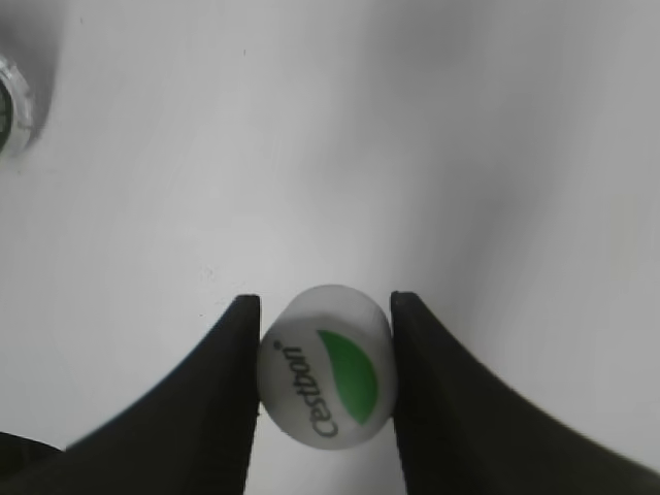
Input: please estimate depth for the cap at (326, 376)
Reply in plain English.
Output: The depth of the cap at (326, 376) is 4in.
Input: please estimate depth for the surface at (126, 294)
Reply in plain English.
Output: The depth of the surface at (126, 294) is 10in.
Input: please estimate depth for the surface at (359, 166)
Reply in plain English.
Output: The depth of the surface at (359, 166) is 9in.
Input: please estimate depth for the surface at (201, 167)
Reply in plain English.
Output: The depth of the surface at (201, 167) is 9in.
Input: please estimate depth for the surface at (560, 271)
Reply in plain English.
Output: The depth of the surface at (560, 271) is 9in.
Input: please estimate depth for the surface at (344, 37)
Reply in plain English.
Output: The depth of the surface at (344, 37) is 9in.
